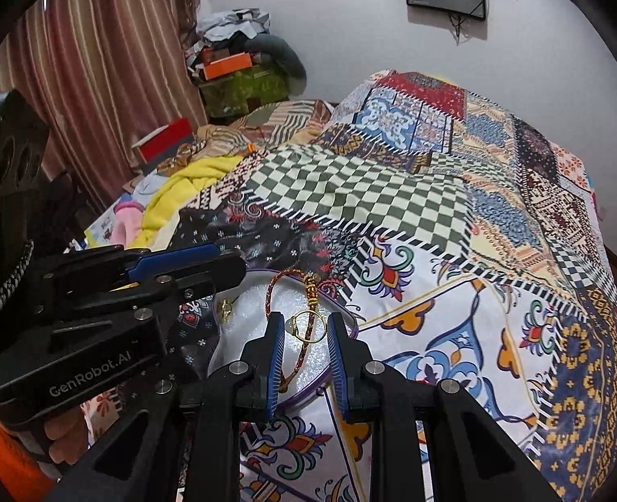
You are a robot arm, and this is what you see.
Depth-wise, pixel (393, 317) or pixel (487, 109): which comes first? Answer: pixel (393, 317)
Depth-wise, pixel (321, 464) or pixel (281, 128): which comes first? Answer: pixel (321, 464)
Depth-wise, pixel (340, 385) or pixel (332, 417): which comes first? Answer: pixel (340, 385)
From the camera, how far is pixel (307, 250) in centimeters? Answer: 21.9cm
Based on this photo, what's the distance between pixel (307, 250) and pixel (340, 385) in centimeters? Answer: 15.3cm
need distance pixel (332, 417) to pixel (487, 109)
[centimeters] Answer: 74.9cm
need distance pixel (281, 128) to pixel (321, 464)
[centimeters] Answer: 96.4cm
